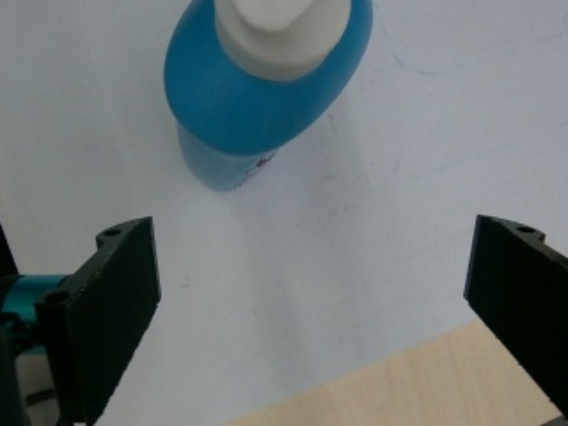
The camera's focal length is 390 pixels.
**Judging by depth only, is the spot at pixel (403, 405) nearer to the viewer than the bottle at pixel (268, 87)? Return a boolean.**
False

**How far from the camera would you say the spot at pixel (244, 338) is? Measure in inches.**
Around 10.8 inches

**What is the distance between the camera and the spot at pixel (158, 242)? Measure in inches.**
Around 10.4 inches

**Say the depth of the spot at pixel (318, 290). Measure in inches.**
Around 11.2 inches

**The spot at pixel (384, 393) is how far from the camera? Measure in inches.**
Around 11.5 inches

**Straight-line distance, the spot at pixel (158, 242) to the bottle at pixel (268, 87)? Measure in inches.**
Around 7.4 inches

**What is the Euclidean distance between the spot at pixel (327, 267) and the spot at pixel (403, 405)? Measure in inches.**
Around 4.8 inches

